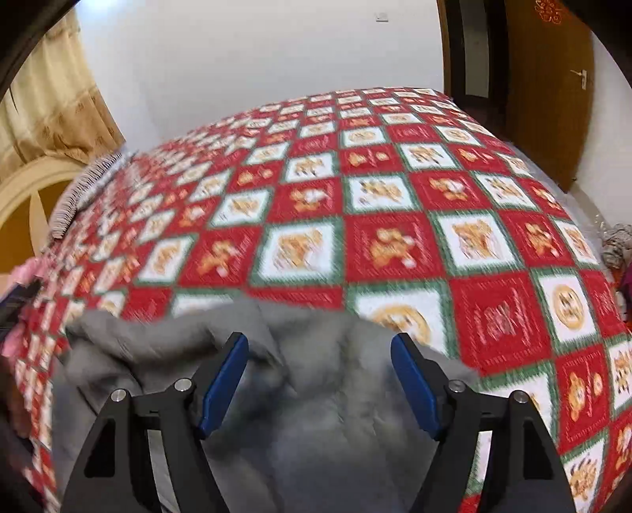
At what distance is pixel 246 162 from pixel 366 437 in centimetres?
48.1

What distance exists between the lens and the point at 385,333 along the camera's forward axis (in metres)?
0.15

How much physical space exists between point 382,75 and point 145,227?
6.000 ft

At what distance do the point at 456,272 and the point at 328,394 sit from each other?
0.514 ft

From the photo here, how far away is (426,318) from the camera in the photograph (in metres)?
0.18

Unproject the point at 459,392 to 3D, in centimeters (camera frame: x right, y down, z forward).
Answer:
(4.6, 4.0, 6.3)

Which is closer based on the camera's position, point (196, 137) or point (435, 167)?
point (435, 167)

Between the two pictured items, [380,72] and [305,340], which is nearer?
[305,340]

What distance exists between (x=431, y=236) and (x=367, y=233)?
0.226 ft

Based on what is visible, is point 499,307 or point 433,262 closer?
point 499,307

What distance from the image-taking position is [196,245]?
0.30m

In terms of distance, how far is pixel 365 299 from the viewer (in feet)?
0.67

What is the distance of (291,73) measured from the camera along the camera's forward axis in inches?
52.51

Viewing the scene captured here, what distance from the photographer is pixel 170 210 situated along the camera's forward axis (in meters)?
0.39

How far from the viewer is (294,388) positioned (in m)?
0.14

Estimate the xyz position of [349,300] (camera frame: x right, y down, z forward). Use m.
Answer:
(0.026, 0.025, 0.207)

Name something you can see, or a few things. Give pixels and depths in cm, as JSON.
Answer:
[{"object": "grey garment", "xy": [300, 394], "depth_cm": 13.8}]

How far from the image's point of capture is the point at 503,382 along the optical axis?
5.20 inches
